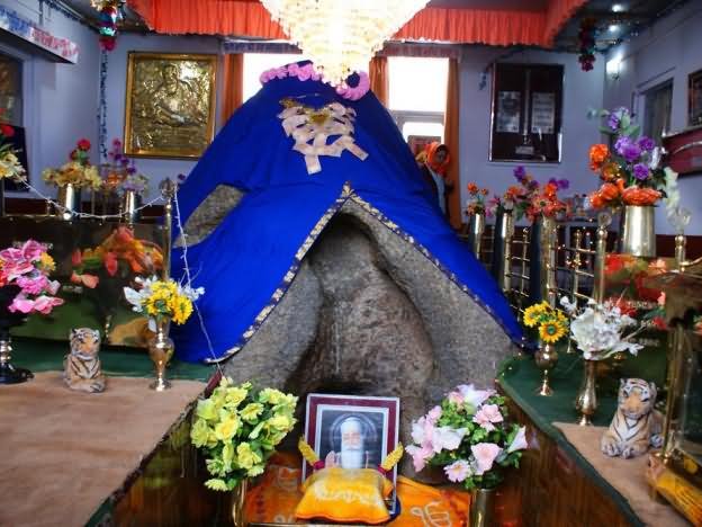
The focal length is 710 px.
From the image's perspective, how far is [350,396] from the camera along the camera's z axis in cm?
360

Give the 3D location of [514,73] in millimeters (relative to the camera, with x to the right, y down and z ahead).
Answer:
(1833, -2122, 7905)

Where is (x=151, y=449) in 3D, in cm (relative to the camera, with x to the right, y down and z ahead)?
(-53, 49, 187)

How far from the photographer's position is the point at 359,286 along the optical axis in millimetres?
3693

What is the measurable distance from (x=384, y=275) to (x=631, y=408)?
1989 millimetres

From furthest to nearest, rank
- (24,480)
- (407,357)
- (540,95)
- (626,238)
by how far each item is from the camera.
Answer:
(540,95) → (407,357) → (626,238) → (24,480)

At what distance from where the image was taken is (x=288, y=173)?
3.77m

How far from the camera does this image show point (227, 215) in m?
4.07

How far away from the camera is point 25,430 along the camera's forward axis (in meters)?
1.96

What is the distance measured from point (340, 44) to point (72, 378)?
223 cm

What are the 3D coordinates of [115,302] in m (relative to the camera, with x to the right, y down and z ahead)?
(-1.00, 0.16, 3.01)

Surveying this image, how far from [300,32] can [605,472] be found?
2.94 meters

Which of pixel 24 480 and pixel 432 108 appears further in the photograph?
pixel 432 108

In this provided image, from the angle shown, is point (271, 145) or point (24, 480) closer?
point (24, 480)

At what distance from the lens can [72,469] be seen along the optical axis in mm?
1675

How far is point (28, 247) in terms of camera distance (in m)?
2.52

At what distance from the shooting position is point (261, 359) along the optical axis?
3209 millimetres

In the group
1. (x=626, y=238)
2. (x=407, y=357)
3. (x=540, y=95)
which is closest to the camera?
(x=626, y=238)

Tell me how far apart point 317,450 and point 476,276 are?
117cm

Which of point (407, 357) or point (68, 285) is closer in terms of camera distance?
point (68, 285)

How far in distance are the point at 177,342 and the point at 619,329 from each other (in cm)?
193

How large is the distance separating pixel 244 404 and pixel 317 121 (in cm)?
191

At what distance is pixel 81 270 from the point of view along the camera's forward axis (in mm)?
3021
